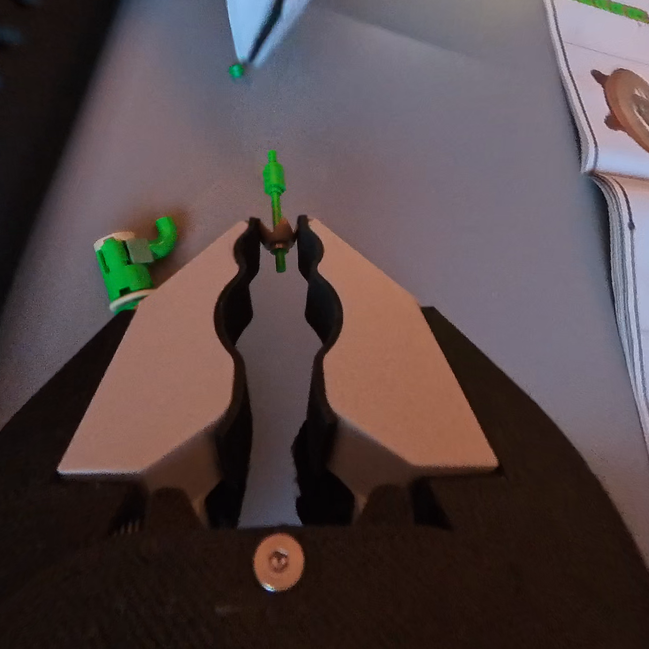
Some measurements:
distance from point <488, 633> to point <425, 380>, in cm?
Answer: Around 3.8 cm, point to point.
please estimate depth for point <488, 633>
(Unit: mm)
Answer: About 52 mm.
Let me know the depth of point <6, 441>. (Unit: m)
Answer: 0.067 m from the camera.
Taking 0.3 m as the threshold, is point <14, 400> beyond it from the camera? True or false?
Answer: False
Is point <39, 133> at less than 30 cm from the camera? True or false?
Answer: True
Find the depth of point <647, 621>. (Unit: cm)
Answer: It's about 5.8 cm away.
